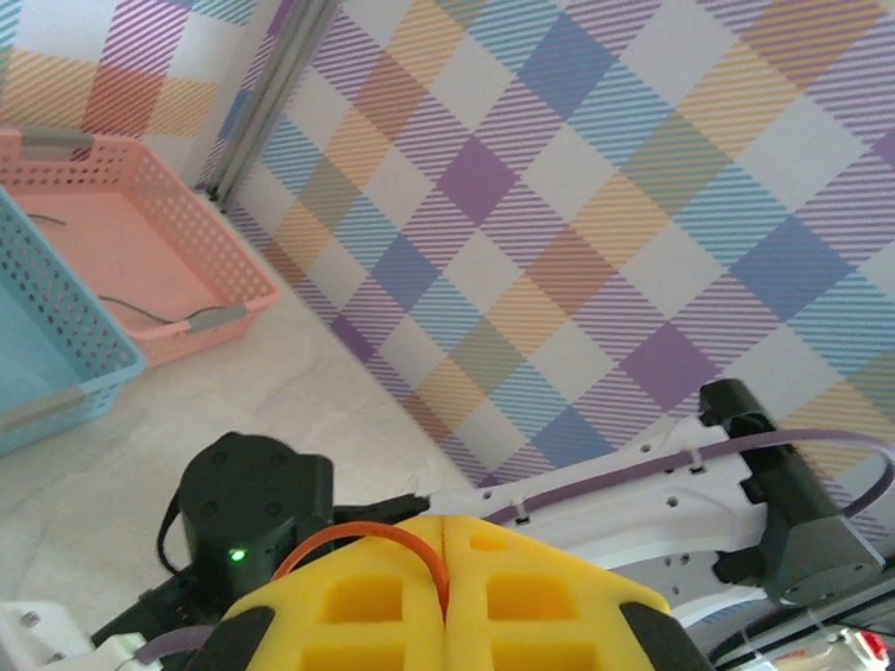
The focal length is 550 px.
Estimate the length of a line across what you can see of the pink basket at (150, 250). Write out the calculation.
Actual span ≈ 30.3 cm
Opposite edges: (53, 130), (227, 340)
Apparent span = √((227 − 53)² + (340 − 130)²) = 273 px
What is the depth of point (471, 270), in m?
0.779
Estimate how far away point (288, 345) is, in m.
0.740
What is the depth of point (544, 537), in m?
0.291
